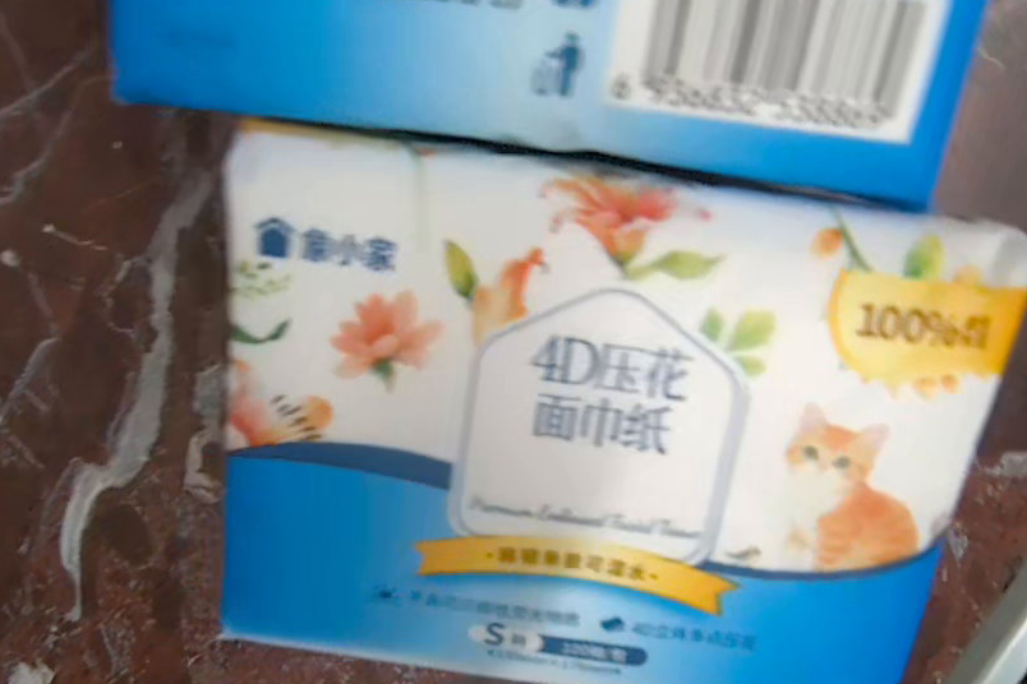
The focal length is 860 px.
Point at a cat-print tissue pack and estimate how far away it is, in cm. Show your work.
Pixel: (609, 408)
Opposite edges: (227, 373), (963, 481)
Span in the image = √((963 - 227)² + (481 - 373)²) = 744 px
Physical span ≈ 12.4 cm
Distance from the camera = focal length × physical span / span in the image = 860 × 12.4 / 744 = 14.3 cm
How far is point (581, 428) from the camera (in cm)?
14.1
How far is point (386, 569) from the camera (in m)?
0.151
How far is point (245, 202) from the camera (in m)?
0.138
